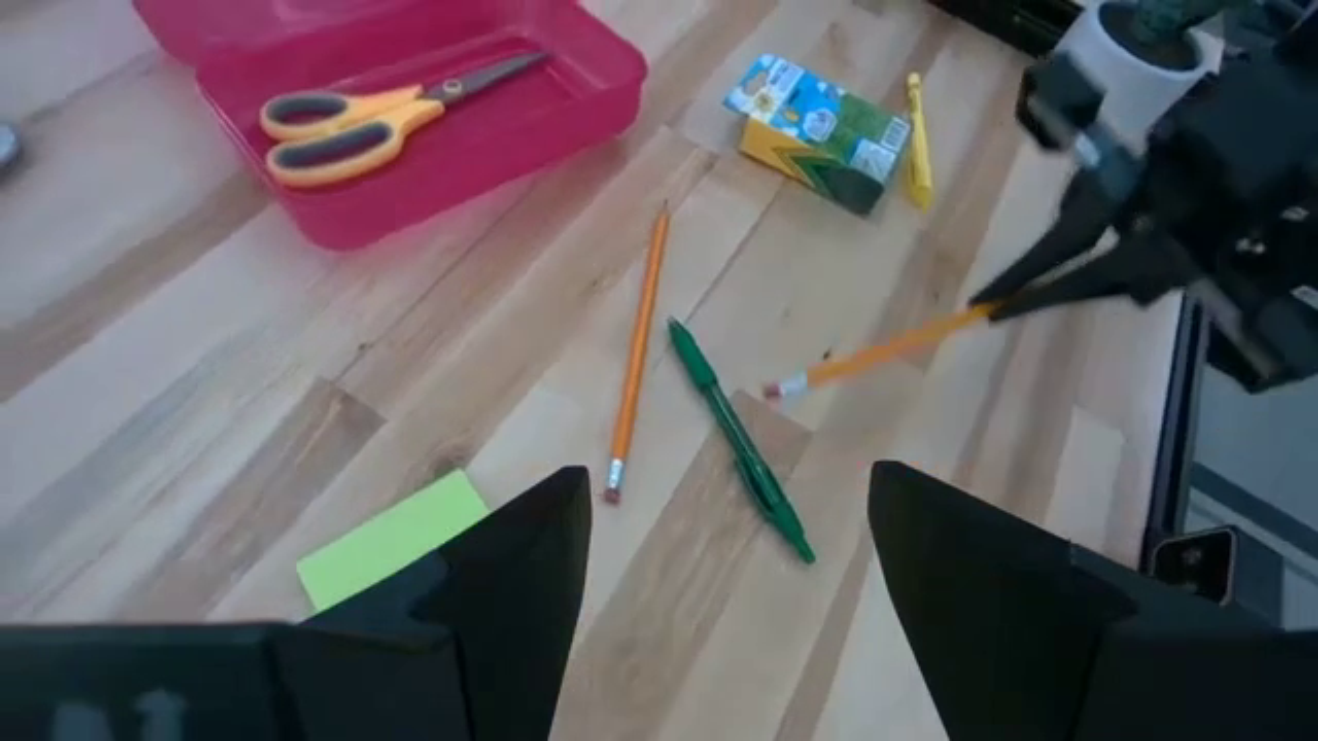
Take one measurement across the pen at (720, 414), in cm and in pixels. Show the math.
Actual span: about 14.3 cm
Edges: (667, 322), (805, 560)
Span in the image = sqrt((805 - 667)^2 + (560 - 322)^2) = 275 px
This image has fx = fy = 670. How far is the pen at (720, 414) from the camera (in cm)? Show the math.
Depth = focal length * actual span / span in the image = 670 * 14.3 / 275 = 34.8 cm
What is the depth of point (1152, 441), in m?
0.400
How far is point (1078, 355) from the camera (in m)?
0.421
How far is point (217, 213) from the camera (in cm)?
35.2
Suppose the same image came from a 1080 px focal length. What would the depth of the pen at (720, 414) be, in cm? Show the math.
Depth = focal length * actual span / span in the image = 1080 * 14.3 / 275 = 56.2 cm
